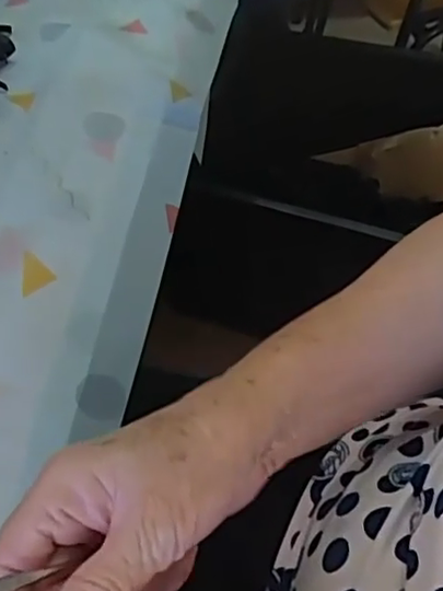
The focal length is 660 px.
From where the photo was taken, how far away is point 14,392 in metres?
0.368

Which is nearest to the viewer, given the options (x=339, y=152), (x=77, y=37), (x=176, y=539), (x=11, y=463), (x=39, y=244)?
(x=176, y=539)

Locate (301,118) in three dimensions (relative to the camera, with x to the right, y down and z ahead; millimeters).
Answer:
(138, -309, 1157)

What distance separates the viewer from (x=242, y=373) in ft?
0.935

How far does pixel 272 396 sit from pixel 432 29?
101.2cm

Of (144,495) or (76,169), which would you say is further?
(76,169)

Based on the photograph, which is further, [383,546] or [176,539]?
[383,546]

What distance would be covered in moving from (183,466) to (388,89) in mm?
1005

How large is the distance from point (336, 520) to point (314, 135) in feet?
3.162

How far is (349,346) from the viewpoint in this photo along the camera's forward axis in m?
0.305

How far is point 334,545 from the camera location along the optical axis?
1.034ft

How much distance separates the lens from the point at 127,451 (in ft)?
0.841

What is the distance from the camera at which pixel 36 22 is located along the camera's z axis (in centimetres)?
59.7

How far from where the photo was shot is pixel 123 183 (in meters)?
0.477

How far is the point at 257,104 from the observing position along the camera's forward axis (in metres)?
1.137

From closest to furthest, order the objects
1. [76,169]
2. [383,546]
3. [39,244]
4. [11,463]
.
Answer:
[383,546], [11,463], [39,244], [76,169]

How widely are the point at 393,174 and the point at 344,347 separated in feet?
2.812

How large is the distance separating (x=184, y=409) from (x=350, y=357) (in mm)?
84

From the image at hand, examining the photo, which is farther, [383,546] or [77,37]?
[77,37]

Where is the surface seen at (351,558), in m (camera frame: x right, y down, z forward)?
(0.057, 0.116, 0.302)

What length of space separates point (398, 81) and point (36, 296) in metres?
0.894

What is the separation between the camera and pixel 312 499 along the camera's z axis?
39.9 centimetres

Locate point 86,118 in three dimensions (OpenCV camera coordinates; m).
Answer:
(-0.106, -0.139, 0.507)
